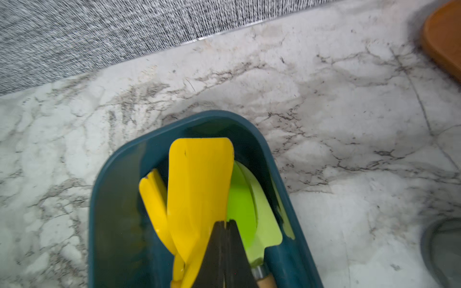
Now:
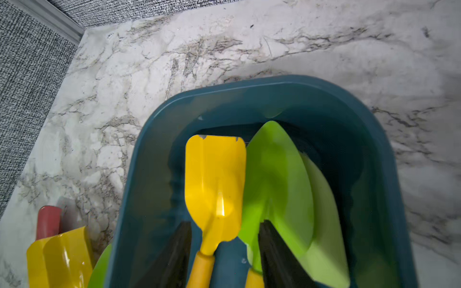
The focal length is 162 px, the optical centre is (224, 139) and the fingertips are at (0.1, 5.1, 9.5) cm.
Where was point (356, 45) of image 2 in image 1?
[248, 74]
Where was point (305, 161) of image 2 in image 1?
[240, 168]
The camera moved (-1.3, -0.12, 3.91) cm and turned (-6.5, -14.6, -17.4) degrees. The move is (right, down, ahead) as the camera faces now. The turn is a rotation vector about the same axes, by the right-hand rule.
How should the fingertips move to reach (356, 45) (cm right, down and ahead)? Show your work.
Match in image 1: (248, 74)
Lens distortion: small
Corrected for the turn = (248, 74) rotated by (6.5, 14.6, 17.4) degrees = (320, 63)
Disparity in x = 320 - 356 = -36 px
Pixels from centre = 320 - 224 = 96 px
Depth = (focal length * move right - pixels from centre * move ahead) / disparity = (162 * (-1.3) - 96 * 3.91) / (-36) = (-210.6 - 375.36) / (-36) = -585.96 / (-36) = 16.3 cm
Right of the camera: about 13.4 cm
Down from the camera: about -8.9 cm
Offset = (right, down, depth) - fingertips = (13.4, -8.9, 16.3) - (0.1, 5.1, 9.5) = (13.3, -14.0, 6.8) cm
Between the fingers? no
